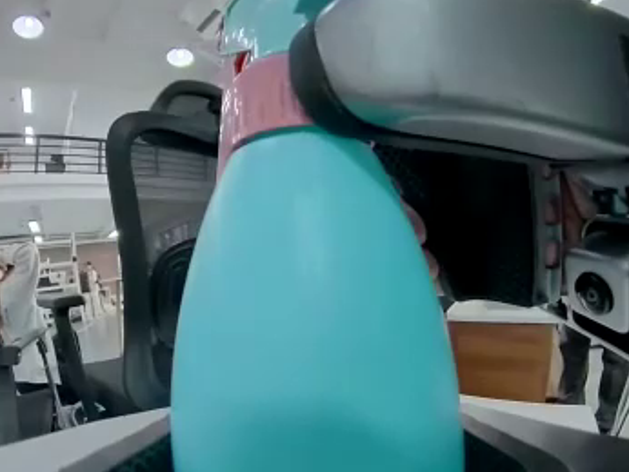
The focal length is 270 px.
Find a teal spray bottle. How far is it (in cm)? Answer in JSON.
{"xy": [319, 429], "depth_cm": 5.9}
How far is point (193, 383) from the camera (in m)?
0.068
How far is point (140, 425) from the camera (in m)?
0.073
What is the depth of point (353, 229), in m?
0.069
